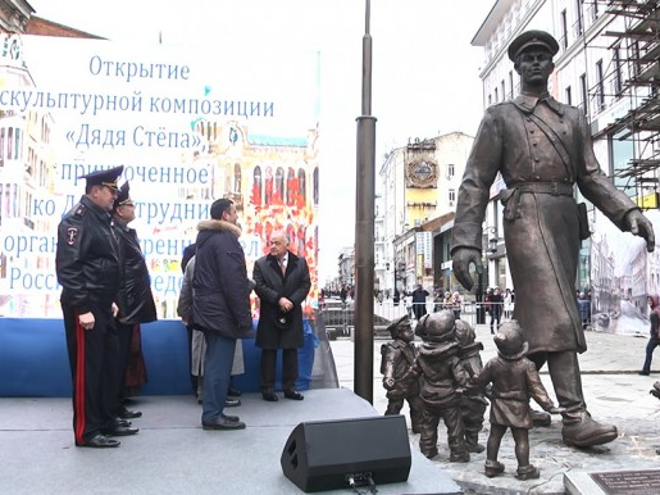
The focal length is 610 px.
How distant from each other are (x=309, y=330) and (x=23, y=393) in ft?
9.15

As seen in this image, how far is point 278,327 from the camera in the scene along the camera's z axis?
570 centimetres

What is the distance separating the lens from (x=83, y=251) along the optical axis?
4114 millimetres

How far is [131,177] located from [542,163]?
3.87 m

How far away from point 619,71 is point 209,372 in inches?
878

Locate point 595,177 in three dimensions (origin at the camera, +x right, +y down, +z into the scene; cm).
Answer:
(199, -52, 449)

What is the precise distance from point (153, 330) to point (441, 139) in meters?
69.7

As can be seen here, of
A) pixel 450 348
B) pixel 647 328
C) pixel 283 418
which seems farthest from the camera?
pixel 647 328

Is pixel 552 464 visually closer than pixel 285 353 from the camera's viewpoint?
Yes

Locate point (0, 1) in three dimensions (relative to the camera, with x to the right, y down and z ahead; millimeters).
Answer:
(-3461, -2583, 6574)

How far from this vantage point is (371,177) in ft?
18.0

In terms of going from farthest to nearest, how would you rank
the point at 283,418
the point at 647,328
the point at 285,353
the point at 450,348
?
the point at 647,328 > the point at 285,353 > the point at 283,418 > the point at 450,348

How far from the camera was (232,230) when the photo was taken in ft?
15.7

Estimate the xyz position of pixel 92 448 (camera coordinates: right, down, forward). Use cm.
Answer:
(-158, 134, 414)

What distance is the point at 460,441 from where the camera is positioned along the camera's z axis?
3.89 meters

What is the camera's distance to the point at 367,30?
567cm

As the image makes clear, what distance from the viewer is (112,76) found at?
20.1 feet

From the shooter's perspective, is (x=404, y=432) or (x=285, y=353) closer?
(x=404, y=432)

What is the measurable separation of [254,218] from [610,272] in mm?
16475

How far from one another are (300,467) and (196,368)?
2755mm

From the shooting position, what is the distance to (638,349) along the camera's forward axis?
14.2 m

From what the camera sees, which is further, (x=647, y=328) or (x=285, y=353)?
(x=647, y=328)

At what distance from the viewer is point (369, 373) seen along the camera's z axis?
18.1 feet
